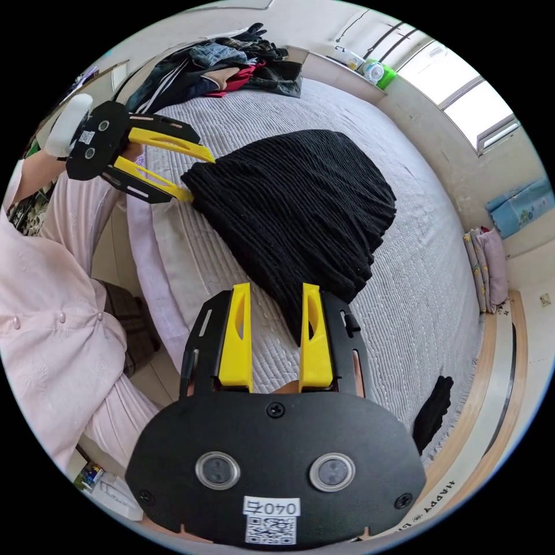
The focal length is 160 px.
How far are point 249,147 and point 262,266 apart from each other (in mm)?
162

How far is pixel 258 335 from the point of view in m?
0.161

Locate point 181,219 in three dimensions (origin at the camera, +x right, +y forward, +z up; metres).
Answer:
(-0.110, 0.159, 0.074)

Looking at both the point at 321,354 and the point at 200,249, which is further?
the point at 200,249

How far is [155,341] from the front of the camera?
1.387 feet

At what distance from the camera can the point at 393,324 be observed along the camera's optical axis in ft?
0.728

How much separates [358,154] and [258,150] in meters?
0.237

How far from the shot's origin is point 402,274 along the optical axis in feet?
0.841

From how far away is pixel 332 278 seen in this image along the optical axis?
17.3 cm

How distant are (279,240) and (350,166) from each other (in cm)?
23.6

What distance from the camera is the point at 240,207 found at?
0.509 feet

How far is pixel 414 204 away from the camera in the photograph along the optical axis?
1.175 ft

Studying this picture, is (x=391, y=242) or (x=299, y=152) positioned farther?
(x=391, y=242)

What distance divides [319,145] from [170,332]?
33.5cm

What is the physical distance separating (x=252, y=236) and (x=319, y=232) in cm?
7.7

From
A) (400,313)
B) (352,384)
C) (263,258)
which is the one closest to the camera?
(352,384)

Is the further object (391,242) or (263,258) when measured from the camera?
(391,242)

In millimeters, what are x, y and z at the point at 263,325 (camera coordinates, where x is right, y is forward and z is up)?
(-13, 164, -43)

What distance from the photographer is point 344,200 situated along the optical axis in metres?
0.202

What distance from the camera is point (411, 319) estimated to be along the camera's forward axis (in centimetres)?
24.2

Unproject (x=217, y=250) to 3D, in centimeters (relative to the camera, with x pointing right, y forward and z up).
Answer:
(-6.4, 16.4, 3.5)

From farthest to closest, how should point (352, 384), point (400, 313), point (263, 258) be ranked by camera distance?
point (400, 313) > point (263, 258) > point (352, 384)

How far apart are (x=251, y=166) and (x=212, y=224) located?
0.081 m
